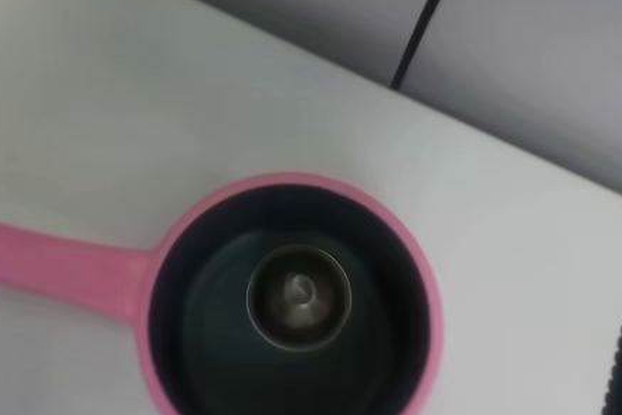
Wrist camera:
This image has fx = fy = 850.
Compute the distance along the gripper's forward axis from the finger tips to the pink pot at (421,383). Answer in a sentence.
Only counting the approach direction, the pink pot at (421,383) is forward of the fingertip plane by 3.7 inches.
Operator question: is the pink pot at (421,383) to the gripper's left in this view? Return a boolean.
false
